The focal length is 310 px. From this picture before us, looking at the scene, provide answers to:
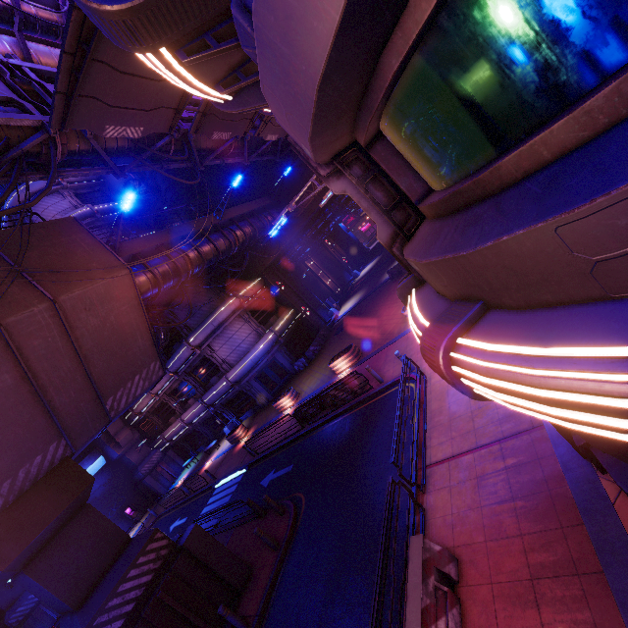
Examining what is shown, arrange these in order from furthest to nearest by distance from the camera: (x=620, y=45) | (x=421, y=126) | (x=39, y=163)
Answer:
(x=39, y=163) > (x=421, y=126) > (x=620, y=45)

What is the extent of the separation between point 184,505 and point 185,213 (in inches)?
982

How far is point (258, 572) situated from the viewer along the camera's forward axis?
430 inches

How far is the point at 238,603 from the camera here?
34.2 feet

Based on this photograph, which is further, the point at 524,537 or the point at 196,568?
the point at 196,568

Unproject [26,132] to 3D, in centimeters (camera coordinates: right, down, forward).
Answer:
(-801, -504, 873)

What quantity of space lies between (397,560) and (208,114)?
14.6 m

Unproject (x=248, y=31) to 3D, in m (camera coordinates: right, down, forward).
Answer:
(-0.54, -2.34, 2.61)

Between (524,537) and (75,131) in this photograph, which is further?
(75,131)

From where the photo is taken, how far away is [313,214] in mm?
29562

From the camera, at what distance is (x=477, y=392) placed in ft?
9.58

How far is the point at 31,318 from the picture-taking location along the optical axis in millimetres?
8875

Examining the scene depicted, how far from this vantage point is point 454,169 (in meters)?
2.98

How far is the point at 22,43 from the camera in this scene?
31.8ft

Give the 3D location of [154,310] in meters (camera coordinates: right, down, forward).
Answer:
(-8.13, -0.18, 16.02)

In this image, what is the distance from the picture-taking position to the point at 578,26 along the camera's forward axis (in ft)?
5.68

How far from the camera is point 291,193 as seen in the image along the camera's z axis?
27594 mm

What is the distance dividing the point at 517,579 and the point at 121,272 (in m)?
13.5

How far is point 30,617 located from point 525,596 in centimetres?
3625

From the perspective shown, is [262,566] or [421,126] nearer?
[421,126]

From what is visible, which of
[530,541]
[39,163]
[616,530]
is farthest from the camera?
[39,163]

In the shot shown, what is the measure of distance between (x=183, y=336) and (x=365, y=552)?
81.4 feet

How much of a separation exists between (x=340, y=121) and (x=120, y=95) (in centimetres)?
809
